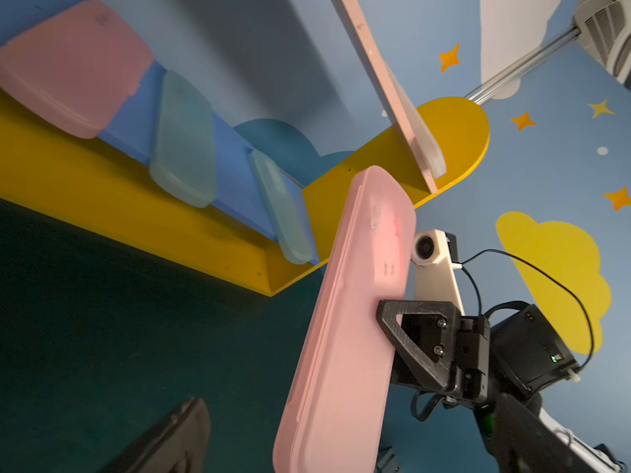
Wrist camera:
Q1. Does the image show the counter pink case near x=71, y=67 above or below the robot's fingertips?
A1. In the image, the counter pink case near x=71, y=67 is above the robot's fingertips.

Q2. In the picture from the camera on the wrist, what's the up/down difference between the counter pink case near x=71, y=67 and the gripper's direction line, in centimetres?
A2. Shift 9.9cm up to line up.

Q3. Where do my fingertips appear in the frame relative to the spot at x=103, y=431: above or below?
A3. In the frame, the fingertips are above the spot at x=103, y=431.

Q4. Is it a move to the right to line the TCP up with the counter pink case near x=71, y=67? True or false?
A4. false

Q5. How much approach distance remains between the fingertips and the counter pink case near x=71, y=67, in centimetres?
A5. Roughly 23.5cm ahead of the tips.

